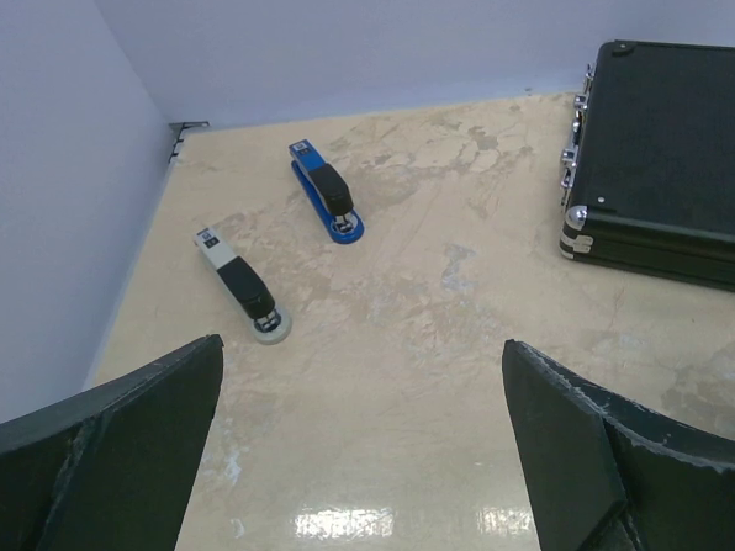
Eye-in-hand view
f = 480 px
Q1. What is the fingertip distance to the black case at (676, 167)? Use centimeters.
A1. 40.5 cm

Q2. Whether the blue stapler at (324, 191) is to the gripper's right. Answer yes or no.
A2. no

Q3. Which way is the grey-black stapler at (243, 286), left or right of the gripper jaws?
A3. left

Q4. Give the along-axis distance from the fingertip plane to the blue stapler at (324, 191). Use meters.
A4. 0.293 m

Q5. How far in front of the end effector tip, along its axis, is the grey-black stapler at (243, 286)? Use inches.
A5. 7.3 in

